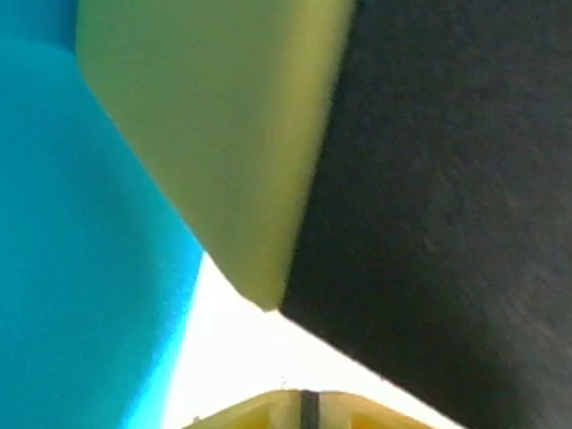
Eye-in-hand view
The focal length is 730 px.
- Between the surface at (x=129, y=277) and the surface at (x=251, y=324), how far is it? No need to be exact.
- 33 mm
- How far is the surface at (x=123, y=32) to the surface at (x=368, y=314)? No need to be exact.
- 37 mm
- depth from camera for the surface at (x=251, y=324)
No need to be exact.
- 134 mm
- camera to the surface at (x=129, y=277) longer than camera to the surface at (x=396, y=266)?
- Yes
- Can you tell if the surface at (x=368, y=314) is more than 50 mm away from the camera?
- Yes
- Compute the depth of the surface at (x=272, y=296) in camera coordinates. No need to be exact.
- 65 mm
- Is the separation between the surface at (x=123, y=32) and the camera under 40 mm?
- No
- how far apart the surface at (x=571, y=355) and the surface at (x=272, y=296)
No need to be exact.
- 26 mm
